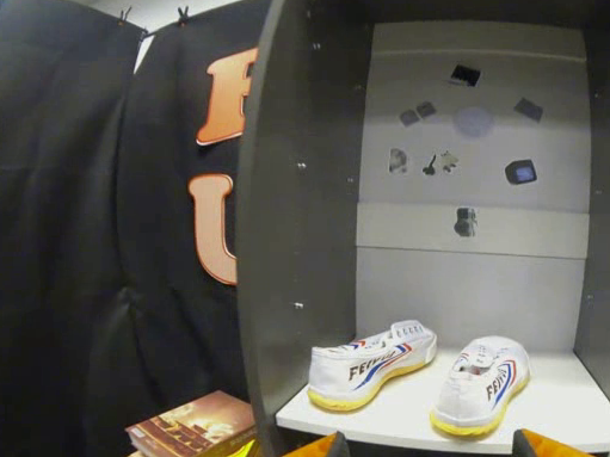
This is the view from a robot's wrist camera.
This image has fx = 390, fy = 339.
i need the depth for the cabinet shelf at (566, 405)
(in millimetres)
~282 millimetres.
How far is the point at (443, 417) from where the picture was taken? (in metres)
~0.282 metres.
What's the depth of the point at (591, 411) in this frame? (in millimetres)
~257 millimetres.
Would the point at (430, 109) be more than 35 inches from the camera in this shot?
No.
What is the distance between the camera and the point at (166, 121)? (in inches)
~39.7 inches.
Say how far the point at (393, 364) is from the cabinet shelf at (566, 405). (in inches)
~7.6 inches.
